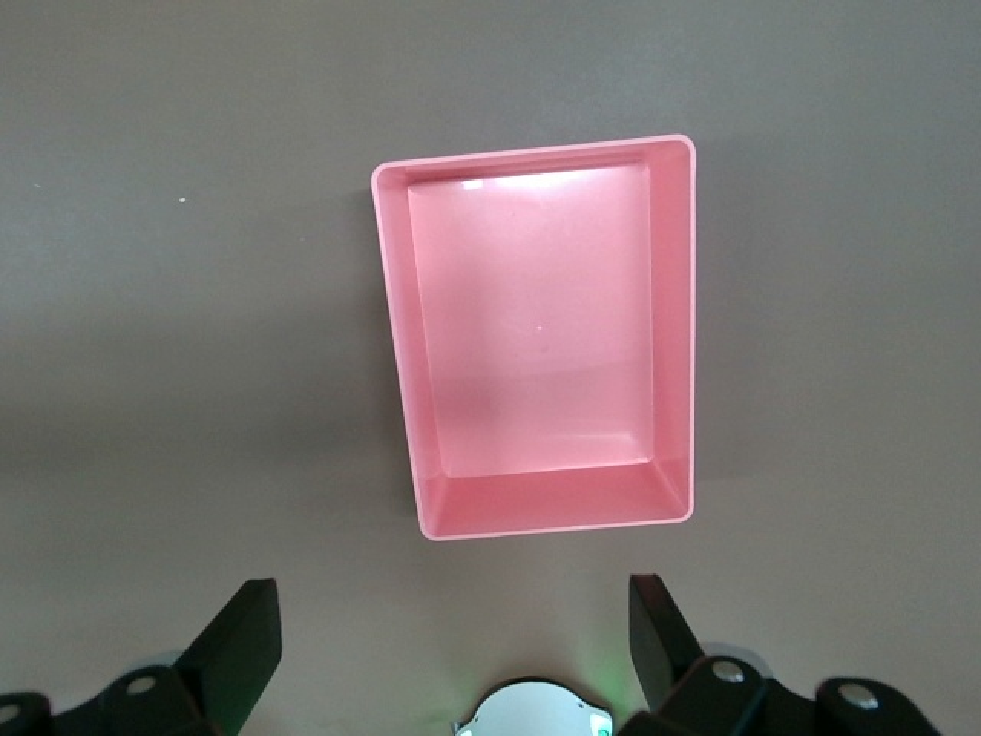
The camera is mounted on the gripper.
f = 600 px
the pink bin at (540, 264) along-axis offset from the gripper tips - 40.4 centimeters
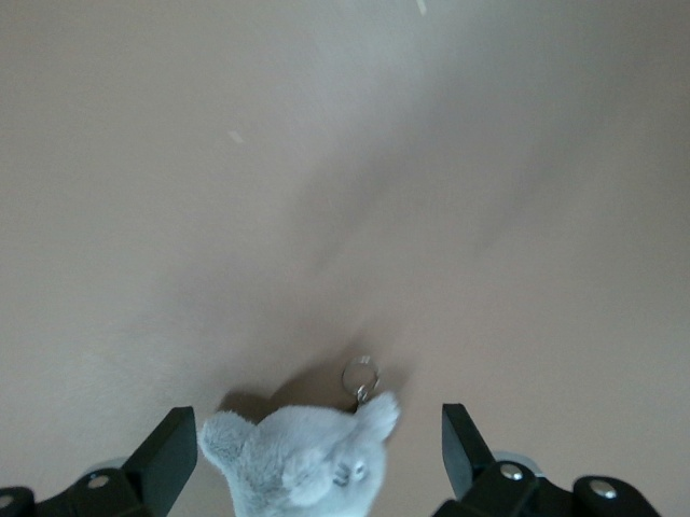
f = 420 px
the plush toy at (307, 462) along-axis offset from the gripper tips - 3.4 centimeters
